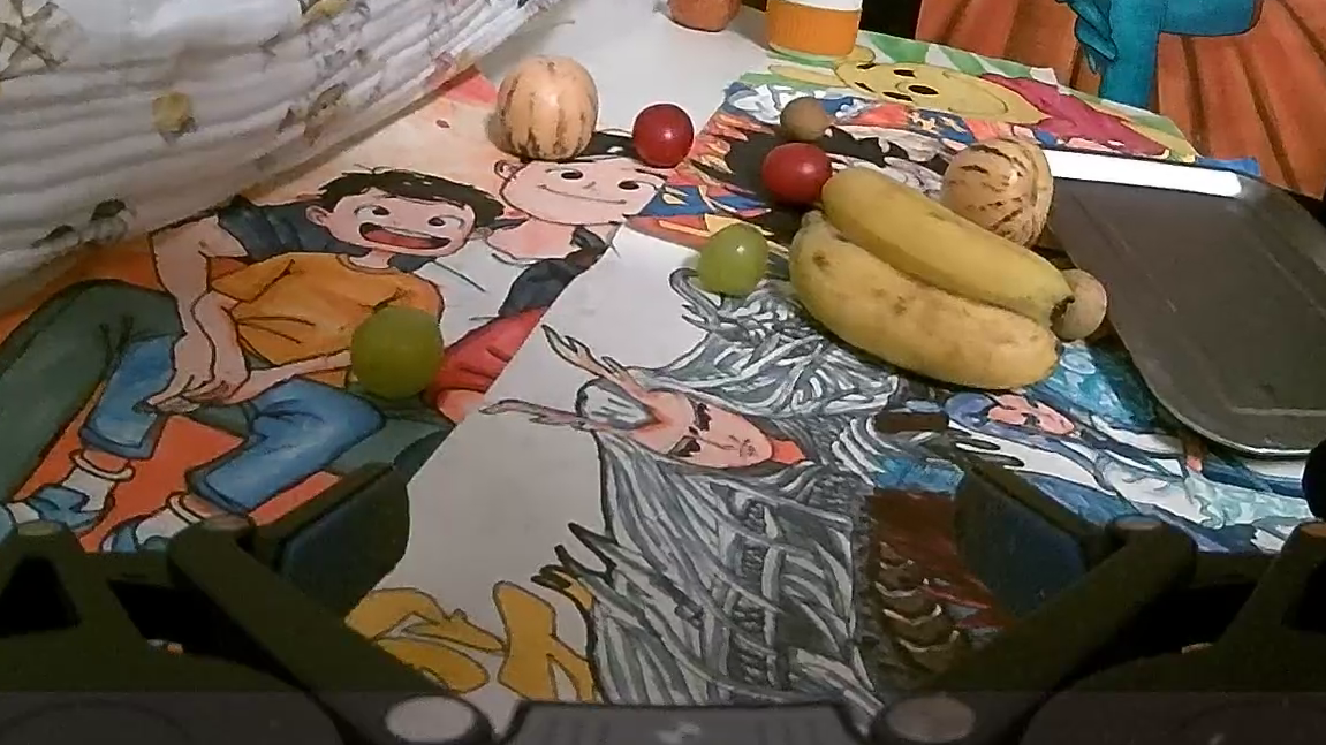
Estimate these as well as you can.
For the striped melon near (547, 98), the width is 0.05 m.
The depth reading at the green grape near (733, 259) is 0.30 m.
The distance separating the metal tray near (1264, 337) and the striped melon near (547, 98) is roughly 0.36 m.
